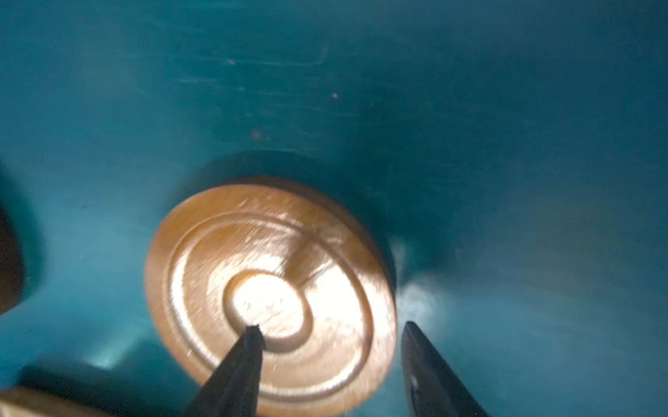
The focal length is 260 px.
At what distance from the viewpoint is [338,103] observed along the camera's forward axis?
86 mm

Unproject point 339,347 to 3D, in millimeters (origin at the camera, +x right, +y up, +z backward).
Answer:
(2, -52, -110)

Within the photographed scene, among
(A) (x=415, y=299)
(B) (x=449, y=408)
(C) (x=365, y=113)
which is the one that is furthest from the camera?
(A) (x=415, y=299)

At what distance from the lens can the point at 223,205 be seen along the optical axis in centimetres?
9.7

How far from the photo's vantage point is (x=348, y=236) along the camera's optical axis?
92 millimetres

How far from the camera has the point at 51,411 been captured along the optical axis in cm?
16.5

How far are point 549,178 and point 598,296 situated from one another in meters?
0.043

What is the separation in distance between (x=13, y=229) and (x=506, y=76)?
0.229m

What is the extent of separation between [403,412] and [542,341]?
0.067 meters

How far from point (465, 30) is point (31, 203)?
0.199m

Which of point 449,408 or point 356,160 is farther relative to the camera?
point 356,160

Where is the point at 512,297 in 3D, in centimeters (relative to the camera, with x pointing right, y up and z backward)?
(6.4, -3.0, -9.9)

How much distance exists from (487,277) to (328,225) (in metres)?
0.060

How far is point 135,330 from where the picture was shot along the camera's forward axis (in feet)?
0.468

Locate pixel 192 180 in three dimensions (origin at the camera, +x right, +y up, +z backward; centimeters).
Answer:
(-5.8, 1.1, -10.5)

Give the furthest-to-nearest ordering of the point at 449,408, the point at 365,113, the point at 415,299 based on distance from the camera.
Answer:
the point at 415,299 → the point at 365,113 → the point at 449,408

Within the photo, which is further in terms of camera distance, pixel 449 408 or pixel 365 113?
pixel 365 113

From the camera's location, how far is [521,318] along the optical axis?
10.1 cm

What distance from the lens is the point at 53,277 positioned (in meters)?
0.140

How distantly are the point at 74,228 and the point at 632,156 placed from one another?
8.67 inches

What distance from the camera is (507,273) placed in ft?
0.316

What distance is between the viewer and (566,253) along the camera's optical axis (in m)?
0.091

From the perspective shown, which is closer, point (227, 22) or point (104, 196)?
point (227, 22)
